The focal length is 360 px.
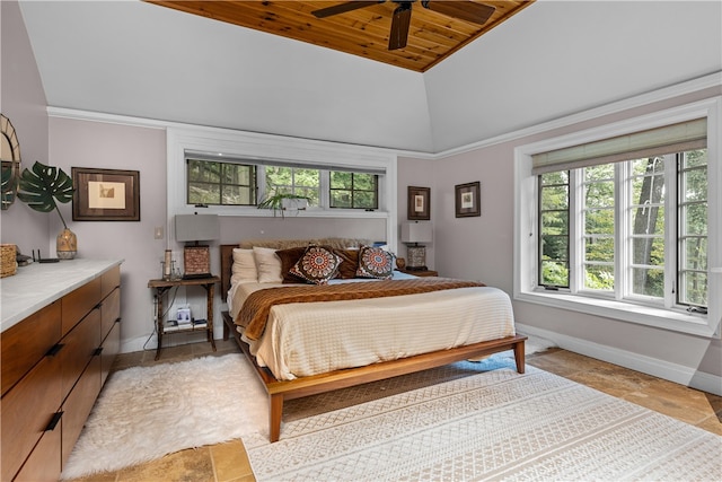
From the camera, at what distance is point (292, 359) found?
7.02 ft

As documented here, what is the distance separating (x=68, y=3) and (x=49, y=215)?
1.76m

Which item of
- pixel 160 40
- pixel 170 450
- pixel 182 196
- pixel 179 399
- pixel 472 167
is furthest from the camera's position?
pixel 472 167

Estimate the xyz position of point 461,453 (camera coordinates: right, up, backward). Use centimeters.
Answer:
(54, -112, -191)

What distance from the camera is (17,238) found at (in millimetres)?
2641

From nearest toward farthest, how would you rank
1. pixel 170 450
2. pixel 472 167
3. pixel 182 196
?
pixel 170 450
pixel 182 196
pixel 472 167

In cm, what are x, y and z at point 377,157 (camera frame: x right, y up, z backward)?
(22, 112, -486)

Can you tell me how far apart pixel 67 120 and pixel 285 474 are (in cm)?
361

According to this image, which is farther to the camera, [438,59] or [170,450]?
[438,59]

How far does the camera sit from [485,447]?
1.96 meters

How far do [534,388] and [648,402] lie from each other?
0.71m

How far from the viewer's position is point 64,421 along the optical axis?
1.64m

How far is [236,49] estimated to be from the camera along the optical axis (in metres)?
3.26

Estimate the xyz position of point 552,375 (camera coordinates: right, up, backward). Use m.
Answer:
(1.56, -1.09, -2.94)

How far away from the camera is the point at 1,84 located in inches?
94.2

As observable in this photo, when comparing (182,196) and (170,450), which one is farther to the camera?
(182,196)

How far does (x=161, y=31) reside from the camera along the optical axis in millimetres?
2998

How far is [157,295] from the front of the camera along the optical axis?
3.67m

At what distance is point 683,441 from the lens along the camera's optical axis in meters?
2.01

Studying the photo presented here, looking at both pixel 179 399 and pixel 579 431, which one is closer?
pixel 579 431

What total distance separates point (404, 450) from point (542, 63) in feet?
10.9

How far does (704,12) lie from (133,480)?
428 centimetres

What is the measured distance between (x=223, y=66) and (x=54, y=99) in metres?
1.51
